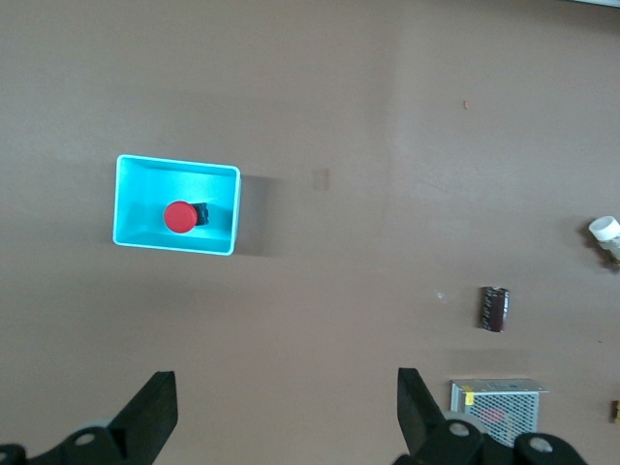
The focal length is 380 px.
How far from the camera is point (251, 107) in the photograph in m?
0.51

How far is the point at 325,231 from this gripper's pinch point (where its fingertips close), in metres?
0.38

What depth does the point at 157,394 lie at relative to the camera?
0.13m

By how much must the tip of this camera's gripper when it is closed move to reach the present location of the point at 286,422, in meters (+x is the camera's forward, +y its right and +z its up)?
(0.397, -0.030, -0.217)

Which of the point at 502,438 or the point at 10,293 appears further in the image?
the point at 502,438

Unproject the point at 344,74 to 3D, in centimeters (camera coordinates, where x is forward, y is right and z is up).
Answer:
(51.5, 4.3, 22.4)

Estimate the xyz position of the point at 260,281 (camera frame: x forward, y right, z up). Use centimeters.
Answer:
(53.7, -7.6, -6.4)

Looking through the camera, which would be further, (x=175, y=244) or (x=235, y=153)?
(x=235, y=153)

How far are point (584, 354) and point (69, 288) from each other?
2.544ft

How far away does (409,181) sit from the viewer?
1.756ft

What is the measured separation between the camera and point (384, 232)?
0.54 metres

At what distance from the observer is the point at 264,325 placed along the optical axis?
54.4 centimetres

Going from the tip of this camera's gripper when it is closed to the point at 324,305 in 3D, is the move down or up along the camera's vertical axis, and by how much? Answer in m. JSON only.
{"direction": "down", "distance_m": 0.038}

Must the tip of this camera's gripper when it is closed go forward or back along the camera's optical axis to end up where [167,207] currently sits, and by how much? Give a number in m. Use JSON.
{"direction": "forward", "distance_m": 0.277}

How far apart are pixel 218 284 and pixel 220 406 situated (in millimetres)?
184

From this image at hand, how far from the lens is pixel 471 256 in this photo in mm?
552

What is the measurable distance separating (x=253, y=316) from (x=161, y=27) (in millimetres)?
412

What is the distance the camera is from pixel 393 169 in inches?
20.95

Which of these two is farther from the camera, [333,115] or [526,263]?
[526,263]

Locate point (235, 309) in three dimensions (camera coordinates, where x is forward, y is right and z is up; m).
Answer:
(0.539, -0.111, -0.104)

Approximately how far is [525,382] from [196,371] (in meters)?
0.50

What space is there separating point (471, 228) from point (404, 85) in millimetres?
225

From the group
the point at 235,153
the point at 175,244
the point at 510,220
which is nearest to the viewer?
the point at 175,244

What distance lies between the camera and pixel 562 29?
1.729ft

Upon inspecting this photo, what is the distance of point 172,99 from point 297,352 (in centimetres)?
39.5

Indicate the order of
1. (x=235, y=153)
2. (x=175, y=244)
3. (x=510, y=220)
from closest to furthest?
(x=175, y=244), (x=235, y=153), (x=510, y=220)

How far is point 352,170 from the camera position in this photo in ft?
1.74
